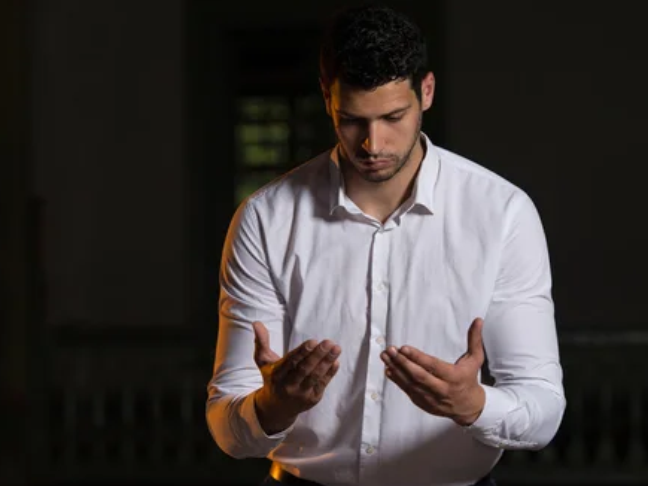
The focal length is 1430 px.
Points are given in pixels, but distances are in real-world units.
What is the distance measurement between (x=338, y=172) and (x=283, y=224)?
0.16 meters

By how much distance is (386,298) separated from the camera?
295 cm

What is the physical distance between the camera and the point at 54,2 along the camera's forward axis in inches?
395

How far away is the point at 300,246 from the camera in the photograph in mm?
2984

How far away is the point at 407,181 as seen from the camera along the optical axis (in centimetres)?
298

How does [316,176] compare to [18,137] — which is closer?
[316,176]

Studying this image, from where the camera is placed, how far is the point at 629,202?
381 inches

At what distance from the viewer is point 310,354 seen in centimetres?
246

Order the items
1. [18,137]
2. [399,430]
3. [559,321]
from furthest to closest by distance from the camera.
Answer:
[559,321], [18,137], [399,430]

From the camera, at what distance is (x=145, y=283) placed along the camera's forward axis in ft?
32.6

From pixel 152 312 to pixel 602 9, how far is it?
3.70 metres

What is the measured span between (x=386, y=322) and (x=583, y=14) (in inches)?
280

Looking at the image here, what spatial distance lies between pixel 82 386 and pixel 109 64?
2.24 m

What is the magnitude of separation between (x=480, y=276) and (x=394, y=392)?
0.29 meters

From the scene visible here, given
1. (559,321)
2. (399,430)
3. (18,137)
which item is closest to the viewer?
(399,430)

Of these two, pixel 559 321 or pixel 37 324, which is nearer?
pixel 37 324

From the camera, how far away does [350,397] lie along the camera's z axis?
9.61 feet

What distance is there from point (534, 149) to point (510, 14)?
93cm

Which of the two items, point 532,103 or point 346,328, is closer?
point 346,328

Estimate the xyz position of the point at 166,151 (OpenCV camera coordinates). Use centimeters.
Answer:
(-109, -63, 987)

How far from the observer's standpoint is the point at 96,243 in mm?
9971

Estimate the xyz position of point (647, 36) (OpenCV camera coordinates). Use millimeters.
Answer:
(2171, -1386, 9614)

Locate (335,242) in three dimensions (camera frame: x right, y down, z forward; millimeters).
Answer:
(25, -2, 2993)
